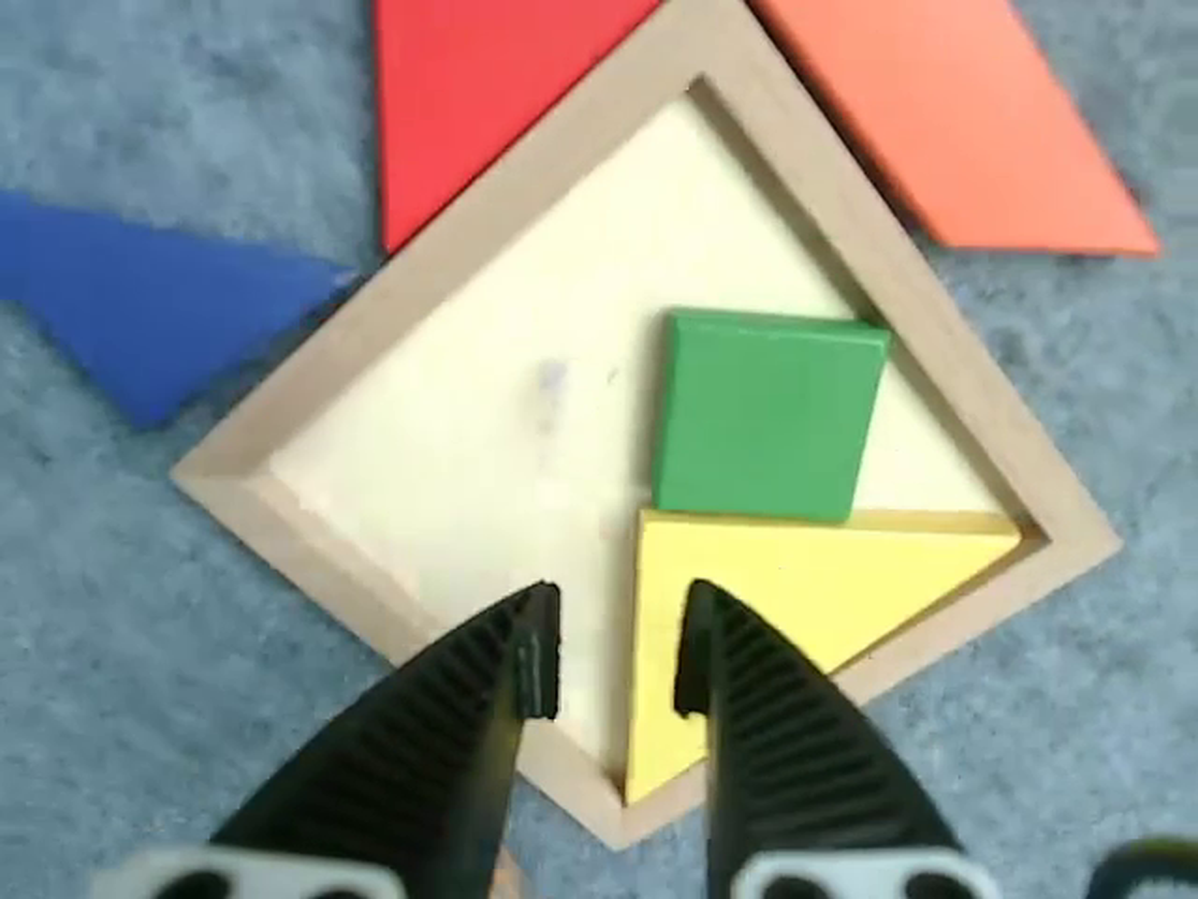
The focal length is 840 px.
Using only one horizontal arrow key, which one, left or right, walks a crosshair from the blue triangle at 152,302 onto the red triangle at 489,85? Right.
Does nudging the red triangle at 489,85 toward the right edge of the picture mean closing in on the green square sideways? Yes.
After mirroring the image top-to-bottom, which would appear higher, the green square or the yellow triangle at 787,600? The yellow triangle.
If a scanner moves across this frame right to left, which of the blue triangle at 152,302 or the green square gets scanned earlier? The green square.
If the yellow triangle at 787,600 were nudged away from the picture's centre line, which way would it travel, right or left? Right.
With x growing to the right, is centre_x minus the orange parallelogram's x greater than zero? No.
